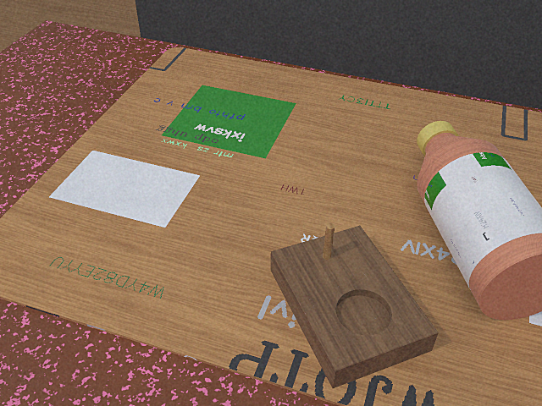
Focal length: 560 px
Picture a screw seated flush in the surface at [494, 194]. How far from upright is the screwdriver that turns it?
15°
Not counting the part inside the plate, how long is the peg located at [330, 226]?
0.03 m
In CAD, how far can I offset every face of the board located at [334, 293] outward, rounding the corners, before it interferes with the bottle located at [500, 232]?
0.03 m
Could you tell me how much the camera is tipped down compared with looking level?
43°
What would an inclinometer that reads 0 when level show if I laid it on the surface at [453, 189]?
50°
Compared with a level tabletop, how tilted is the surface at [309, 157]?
0°
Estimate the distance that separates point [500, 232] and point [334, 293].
0.11 m
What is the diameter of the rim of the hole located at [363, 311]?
0.03 m
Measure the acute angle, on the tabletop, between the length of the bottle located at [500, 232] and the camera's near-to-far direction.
10°
